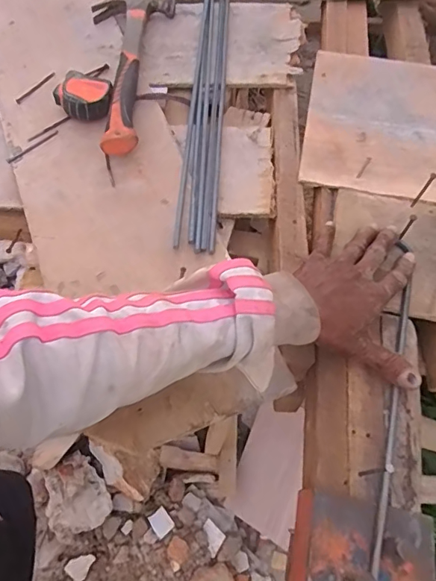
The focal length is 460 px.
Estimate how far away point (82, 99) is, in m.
0.594
